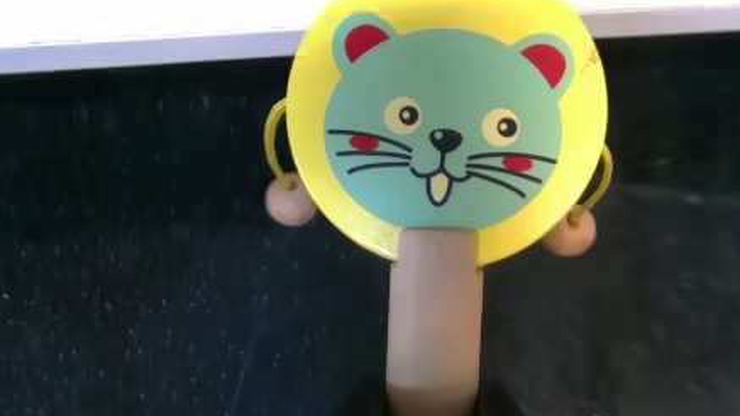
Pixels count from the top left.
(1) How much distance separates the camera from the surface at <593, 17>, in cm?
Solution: 14.1 cm
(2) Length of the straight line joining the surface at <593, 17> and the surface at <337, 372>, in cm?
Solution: 14.4 cm
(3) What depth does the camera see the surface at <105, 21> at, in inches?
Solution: 5.8 in
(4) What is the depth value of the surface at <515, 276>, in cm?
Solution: 20.7 cm
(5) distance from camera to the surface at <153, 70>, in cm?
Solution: 24.6 cm
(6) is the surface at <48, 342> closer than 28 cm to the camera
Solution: yes
